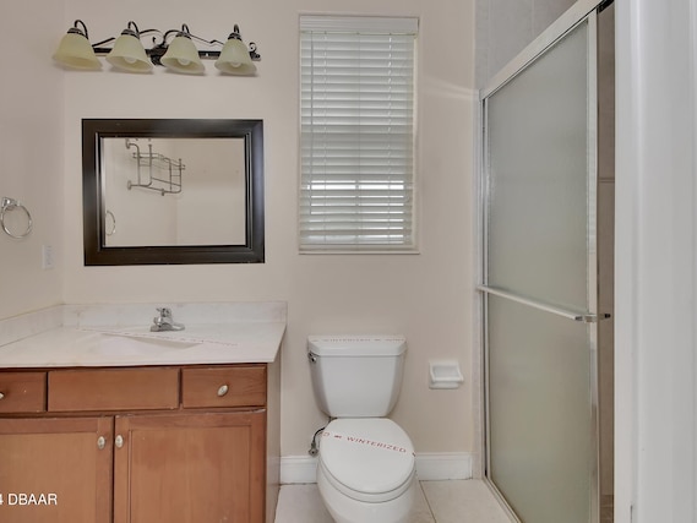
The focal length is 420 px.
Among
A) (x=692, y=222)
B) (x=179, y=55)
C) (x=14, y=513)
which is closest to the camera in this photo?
(x=692, y=222)

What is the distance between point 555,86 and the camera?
4.79ft

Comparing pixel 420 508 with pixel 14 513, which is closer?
pixel 14 513

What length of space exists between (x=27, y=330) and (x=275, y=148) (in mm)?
1284

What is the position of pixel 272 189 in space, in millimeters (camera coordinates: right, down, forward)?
(-363, -345, 2021)

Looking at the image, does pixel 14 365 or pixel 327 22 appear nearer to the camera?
pixel 14 365

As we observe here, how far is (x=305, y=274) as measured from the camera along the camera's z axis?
80.5 inches

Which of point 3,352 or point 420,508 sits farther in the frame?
point 420,508

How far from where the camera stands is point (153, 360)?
1413 mm

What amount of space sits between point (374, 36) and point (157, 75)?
3.42ft

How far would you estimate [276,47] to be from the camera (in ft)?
6.57

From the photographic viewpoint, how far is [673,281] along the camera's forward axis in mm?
359

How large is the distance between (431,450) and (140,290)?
1.61 m

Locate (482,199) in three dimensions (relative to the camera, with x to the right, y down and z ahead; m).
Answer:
(0.64, -0.30, 2.03)

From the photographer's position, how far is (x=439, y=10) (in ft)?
6.69

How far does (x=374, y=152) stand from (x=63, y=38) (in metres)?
1.43

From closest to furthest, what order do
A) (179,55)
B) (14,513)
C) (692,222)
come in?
(692,222) → (14,513) → (179,55)

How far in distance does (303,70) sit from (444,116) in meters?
0.71

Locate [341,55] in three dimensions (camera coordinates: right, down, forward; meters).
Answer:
(-0.04, -0.99, 2.04)

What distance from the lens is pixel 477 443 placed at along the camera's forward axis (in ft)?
6.76

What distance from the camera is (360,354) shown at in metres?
1.84

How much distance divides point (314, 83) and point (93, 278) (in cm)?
139

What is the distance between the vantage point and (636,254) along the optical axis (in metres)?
0.37
